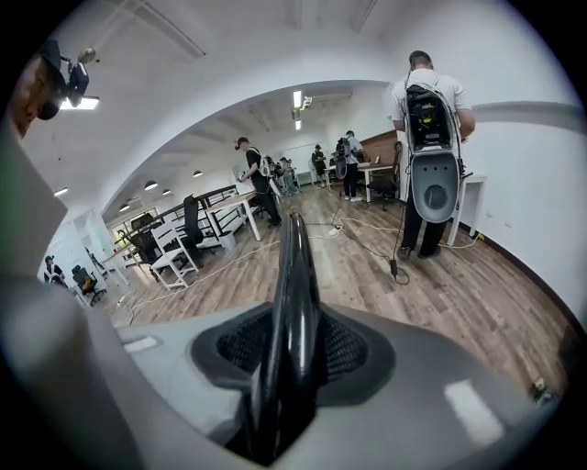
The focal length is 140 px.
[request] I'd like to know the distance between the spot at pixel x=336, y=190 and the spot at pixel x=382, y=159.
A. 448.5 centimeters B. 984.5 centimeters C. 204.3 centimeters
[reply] C. 204.3 centimeters
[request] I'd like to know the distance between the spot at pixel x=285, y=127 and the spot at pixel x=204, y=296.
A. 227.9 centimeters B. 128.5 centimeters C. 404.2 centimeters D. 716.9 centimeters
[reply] D. 716.9 centimeters
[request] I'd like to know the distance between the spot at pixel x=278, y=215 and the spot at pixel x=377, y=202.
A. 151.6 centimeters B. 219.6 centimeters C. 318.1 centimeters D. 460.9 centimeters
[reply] B. 219.6 centimeters
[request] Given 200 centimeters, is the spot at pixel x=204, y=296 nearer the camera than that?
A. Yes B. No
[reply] A. Yes
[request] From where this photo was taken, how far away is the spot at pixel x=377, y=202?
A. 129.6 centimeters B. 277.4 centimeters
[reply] B. 277.4 centimeters
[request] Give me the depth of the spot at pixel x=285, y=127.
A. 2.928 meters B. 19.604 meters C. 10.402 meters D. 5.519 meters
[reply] D. 5.519 meters
